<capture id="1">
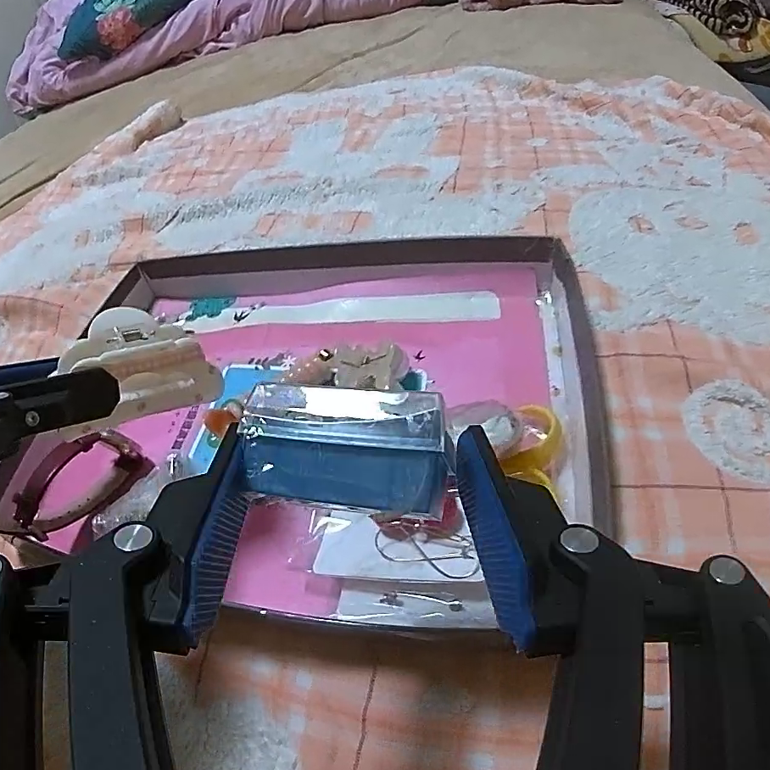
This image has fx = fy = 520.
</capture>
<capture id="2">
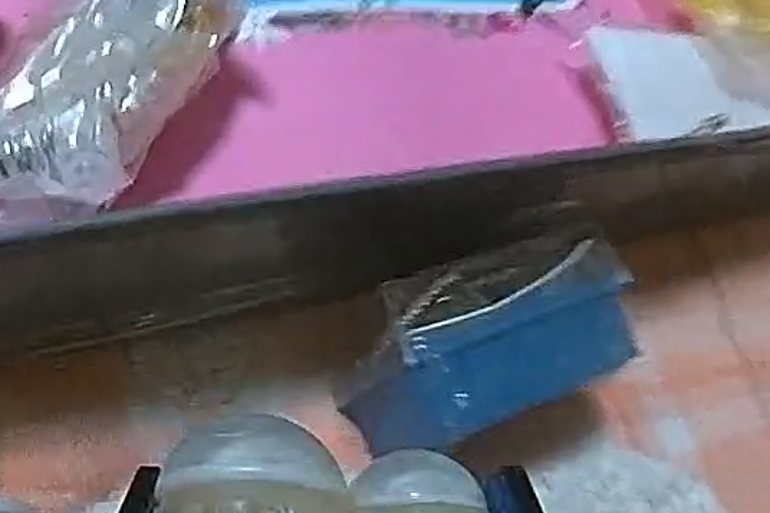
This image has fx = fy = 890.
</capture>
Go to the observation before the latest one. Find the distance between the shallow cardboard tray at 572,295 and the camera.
About 265 mm.
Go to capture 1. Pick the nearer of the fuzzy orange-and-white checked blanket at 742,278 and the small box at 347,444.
I'd say the small box.
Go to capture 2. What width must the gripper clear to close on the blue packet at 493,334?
About 24 mm across.
